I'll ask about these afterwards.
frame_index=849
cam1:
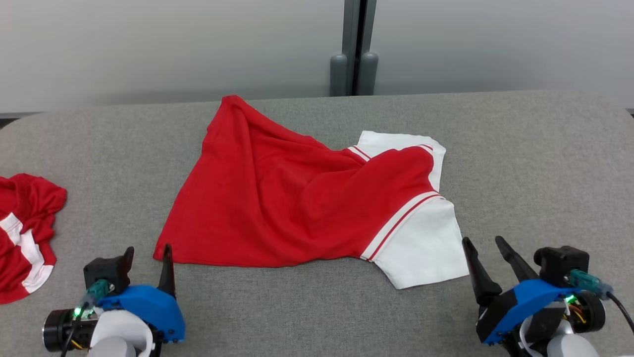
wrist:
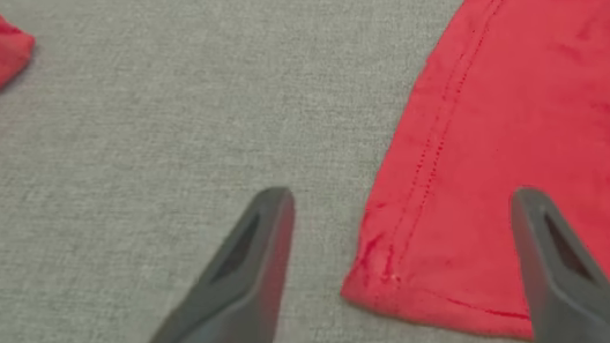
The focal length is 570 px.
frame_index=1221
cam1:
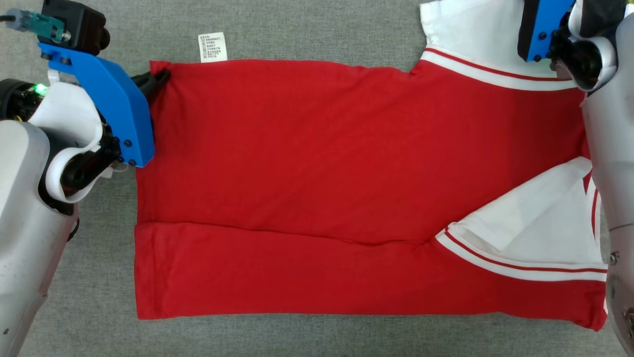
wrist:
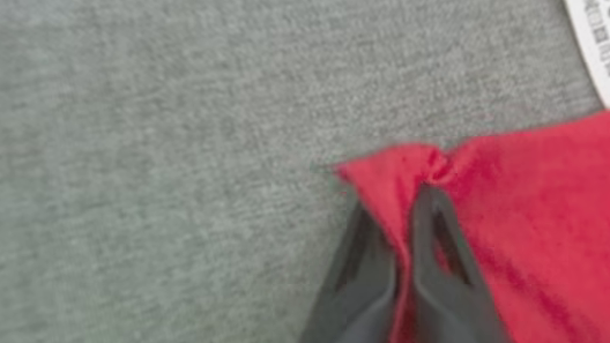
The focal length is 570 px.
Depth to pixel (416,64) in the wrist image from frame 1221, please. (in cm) 9.5 cm
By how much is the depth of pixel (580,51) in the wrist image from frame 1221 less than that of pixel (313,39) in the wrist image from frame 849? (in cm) 16.0 cm
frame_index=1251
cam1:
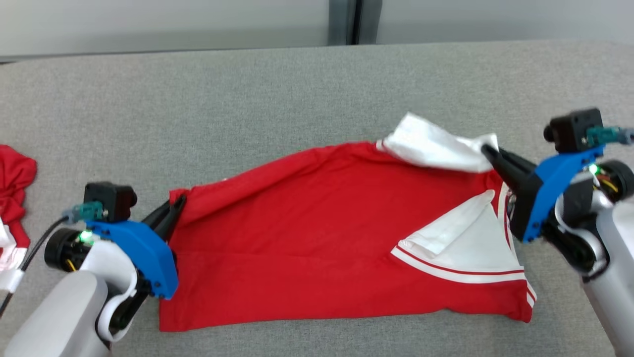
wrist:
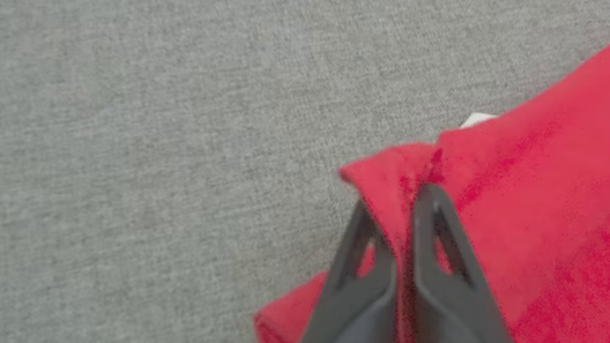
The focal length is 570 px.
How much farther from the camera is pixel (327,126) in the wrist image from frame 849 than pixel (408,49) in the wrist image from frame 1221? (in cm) 11.8 cm
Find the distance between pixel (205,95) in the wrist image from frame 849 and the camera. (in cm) 23.7 cm
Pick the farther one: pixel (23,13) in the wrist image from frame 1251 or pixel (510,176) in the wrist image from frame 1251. Pixel (23,13) in the wrist image from frame 1251
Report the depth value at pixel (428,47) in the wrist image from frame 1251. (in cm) 18.1 cm
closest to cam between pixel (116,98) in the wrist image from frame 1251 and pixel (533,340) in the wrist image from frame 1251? Pixel (533,340) in the wrist image from frame 1251
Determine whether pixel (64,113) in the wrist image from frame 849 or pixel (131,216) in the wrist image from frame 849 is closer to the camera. Pixel (131,216) in the wrist image from frame 849
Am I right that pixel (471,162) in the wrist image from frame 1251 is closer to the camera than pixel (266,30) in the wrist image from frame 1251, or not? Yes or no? Yes
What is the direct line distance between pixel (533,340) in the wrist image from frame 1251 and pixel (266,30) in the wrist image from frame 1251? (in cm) 12.5 cm
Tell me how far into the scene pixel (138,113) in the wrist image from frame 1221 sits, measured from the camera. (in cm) 9.8 cm
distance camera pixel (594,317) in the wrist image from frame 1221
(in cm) 8.5 cm
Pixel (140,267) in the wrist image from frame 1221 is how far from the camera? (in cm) 9.4 cm
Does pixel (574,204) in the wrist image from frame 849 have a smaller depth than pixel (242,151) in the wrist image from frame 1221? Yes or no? No
